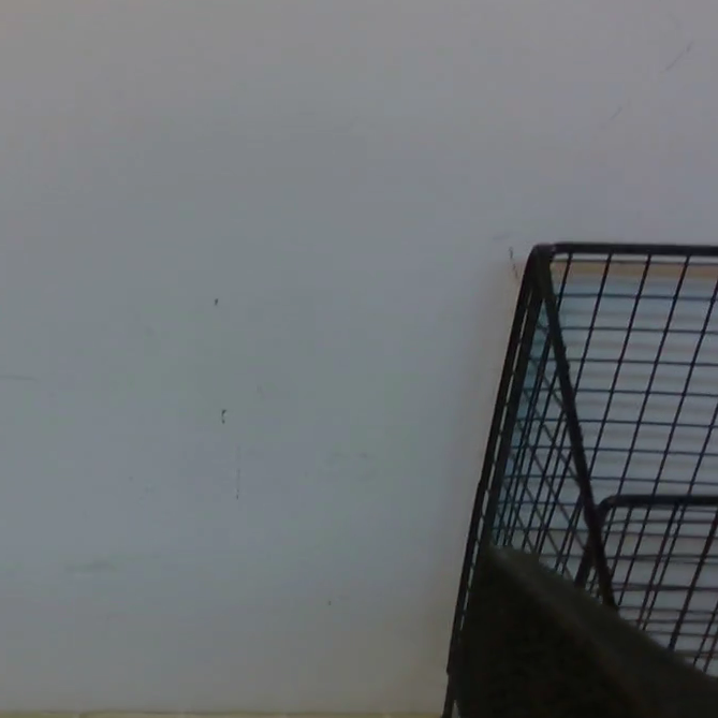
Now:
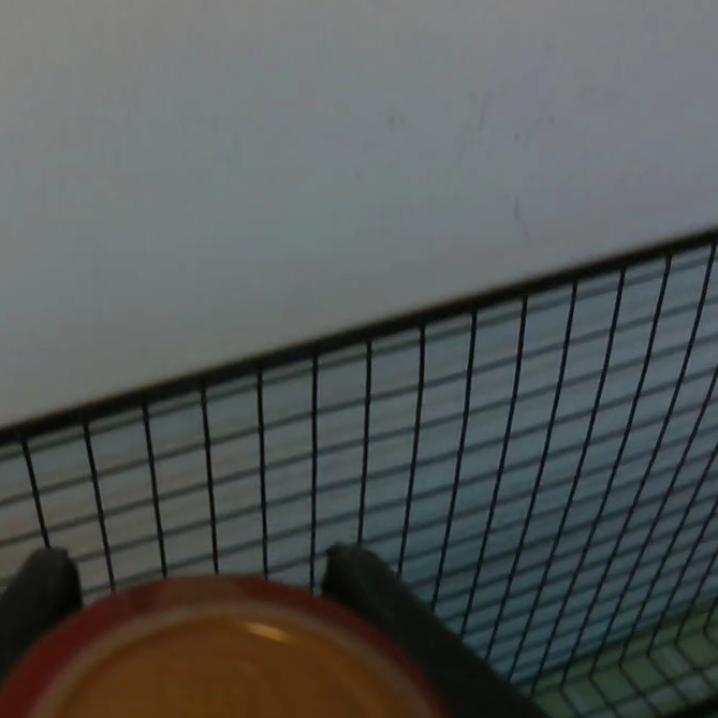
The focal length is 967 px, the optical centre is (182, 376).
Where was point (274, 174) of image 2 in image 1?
out of view
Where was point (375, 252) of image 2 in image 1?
out of view
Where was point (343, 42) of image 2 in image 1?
out of view
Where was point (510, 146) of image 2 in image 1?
out of view
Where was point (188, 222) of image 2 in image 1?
out of view
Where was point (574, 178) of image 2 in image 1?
out of view
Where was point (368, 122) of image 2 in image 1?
out of view
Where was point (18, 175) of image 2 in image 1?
out of view
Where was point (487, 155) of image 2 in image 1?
out of view
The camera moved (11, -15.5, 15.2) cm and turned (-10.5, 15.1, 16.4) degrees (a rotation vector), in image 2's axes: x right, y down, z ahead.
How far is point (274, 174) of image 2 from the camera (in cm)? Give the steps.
Same point in image 1: out of view, so can't triangulate
Depth by eye ≈ 20.0 cm
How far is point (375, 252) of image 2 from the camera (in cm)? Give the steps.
Same point in image 1: out of view, so can't triangulate
Depth by eye ≈ 22.5 cm
